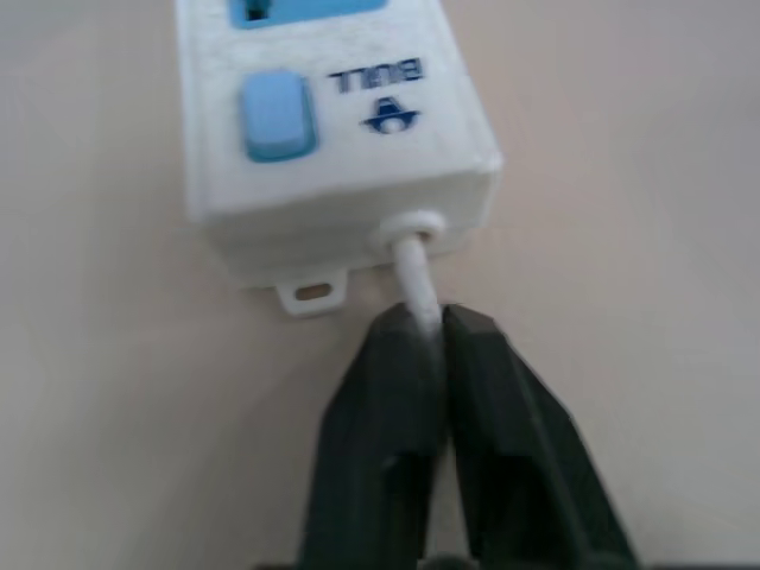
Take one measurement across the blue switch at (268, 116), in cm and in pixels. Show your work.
Real size ≈ 1.3 cm
Edges: (244, 120), (312, 110)
Size in pixels = sqrt((312 - 244)^2 + (120 - 110)^2) = 69 px
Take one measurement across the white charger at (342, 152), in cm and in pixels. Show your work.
Real size ≈ 6.0 cm
Edges: (186, 160), (496, 145)
Size in pixels = sqrt((496 - 186)^2 + (160 - 145)^2) = 310 px
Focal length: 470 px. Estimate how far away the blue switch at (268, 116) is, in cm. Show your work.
Depth = focal length * real size / size in pixels = 470 * 1.3 / 69 = 8.9 cm
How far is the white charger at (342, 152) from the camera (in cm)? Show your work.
Depth = focal length * real size / size in pixels = 470 * 6.0 / 310 = 9.1 cm
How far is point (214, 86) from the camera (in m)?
0.099
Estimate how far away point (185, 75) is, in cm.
10.1
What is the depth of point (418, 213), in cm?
9.7
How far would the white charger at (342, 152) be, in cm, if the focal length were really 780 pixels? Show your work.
Depth = focal length * real size / size in pixels = 780 * 6.0 / 310 = 15.1 cm
